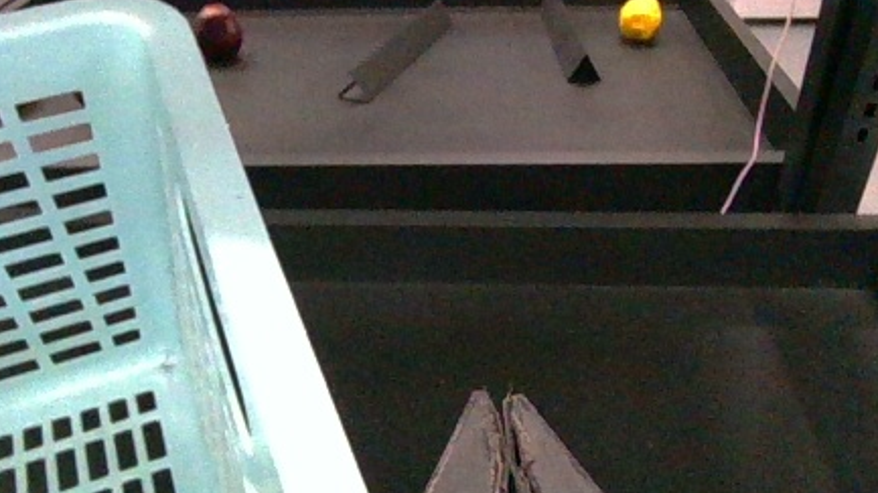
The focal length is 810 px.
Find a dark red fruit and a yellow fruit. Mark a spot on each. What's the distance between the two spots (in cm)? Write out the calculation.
Dark red fruit: at (217, 31), depth ≈ 126.6 cm
Yellow fruit: at (641, 15), depth ≈ 128.9 cm
Difference across the image ≈ 67.2 cm
Depth difference = 128.9 - 126.6 = 2.3 cm
Straight-line distance = √(difference across the image² + depth difference²) = √(67.2² + 2.3²) = 67.2 cm
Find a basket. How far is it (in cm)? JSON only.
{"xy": [74, 487], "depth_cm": 36.7}
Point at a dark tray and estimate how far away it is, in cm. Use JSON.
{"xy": [808, 416], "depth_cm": 64.4}
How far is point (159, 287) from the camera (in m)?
0.385
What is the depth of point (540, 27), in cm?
140.5
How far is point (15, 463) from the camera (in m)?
0.375
